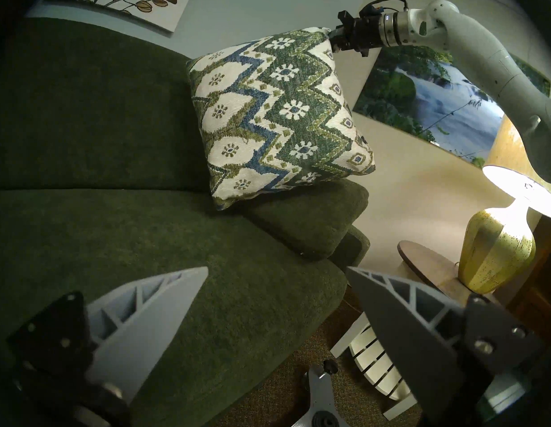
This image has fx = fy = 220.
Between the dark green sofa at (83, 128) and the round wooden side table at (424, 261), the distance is 123 cm.
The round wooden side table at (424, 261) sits 85 cm from the camera.
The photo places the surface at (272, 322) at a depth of 40 cm.
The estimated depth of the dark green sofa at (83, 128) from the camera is 44 cm.
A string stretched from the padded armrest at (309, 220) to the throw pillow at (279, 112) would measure 28 cm.
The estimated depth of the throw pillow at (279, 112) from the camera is 46 cm.
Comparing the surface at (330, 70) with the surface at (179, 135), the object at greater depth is the surface at (179, 135).
